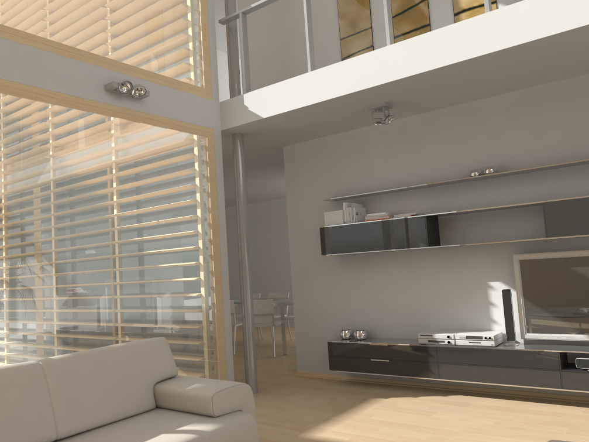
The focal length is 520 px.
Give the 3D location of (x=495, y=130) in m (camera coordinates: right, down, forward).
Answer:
(1.85, -0.83, 4.76)

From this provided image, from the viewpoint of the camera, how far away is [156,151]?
465 centimetres

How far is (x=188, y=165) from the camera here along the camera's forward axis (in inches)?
195

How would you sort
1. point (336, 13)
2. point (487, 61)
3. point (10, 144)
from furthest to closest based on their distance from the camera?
point (336, 13)
point (487, 61)
point (10, 144)

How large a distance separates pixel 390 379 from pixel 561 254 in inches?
82.0

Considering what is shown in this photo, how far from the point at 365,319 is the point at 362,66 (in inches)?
103

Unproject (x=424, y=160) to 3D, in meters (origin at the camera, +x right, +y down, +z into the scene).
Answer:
(1.29, -0.61, 5.17)

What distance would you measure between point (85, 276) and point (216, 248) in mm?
1422

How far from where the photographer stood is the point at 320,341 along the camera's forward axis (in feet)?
19.2

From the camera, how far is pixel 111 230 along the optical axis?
4206 mm

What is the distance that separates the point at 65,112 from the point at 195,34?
1761mm

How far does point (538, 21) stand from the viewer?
3541 mm

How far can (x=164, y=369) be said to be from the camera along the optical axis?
11.2 ft

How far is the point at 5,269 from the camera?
3524mm

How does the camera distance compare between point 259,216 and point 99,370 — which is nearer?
point 99,370

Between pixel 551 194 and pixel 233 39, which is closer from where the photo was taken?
pixel 551 194

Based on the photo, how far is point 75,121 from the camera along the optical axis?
405 cm

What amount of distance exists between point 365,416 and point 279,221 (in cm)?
709

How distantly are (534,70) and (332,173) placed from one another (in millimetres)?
2339

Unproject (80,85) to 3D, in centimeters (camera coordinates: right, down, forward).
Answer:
(-170, -108, 411)

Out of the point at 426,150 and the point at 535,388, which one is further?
the point at 426,150

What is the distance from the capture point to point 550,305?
4.37 metres

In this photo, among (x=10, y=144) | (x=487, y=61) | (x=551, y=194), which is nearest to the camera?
(x=10, y=144)
